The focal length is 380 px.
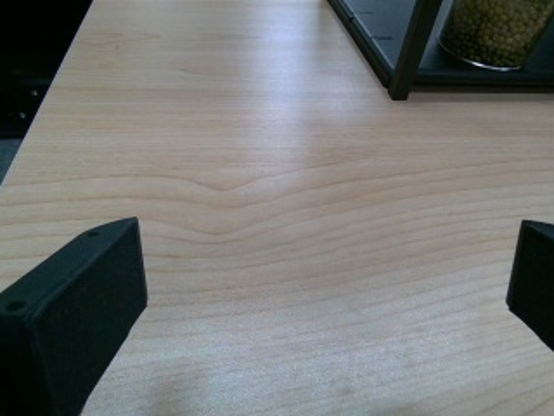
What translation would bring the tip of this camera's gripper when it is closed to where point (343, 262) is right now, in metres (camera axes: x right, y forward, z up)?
(0.012, 0.031, -0.014)

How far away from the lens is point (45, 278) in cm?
6.5

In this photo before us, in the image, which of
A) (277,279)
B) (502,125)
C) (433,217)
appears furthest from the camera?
(502,125)

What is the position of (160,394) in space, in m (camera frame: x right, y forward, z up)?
(-0.034, 0.109, -0.054)

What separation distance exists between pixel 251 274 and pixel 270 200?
3.9cm

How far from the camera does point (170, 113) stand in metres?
0.206

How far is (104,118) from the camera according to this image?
0.199 meters

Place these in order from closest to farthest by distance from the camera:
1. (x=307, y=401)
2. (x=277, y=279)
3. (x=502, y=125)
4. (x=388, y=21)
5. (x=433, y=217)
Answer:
(x=307, y=401)
(x=277, y=279)
(x=433, y=217)
(x=502, y=125)
(x=388, y=21)

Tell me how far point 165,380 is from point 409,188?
13.0 centimetres

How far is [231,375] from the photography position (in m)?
0.114

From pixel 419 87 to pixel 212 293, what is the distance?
19.4cm

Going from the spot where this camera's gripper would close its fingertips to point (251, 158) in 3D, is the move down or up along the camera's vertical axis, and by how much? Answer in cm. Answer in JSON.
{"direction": "up", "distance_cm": 3.2}

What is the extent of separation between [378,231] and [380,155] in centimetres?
5.2

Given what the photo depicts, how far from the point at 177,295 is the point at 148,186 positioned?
5.7 cm

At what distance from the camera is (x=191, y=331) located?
123 mm

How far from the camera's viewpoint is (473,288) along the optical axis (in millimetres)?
140

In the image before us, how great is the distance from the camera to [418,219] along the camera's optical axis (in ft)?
0.533

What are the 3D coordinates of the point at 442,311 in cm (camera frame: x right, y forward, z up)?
(6.0, 13.2, -3.7)

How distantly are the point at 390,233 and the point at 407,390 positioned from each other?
0.208 feet

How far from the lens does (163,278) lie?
0.445ft

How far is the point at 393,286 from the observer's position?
0.454ft

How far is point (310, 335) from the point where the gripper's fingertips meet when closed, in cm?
3.6

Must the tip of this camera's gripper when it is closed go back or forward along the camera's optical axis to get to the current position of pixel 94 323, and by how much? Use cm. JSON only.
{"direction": "back", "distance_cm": 4.1}

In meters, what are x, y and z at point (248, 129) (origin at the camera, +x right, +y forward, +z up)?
(-0.015, 0.200, 0.042)

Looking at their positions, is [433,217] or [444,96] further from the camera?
[444,96]

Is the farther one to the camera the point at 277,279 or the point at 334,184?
the point at 334,184

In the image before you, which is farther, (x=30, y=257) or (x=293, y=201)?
(x=293, y=201)
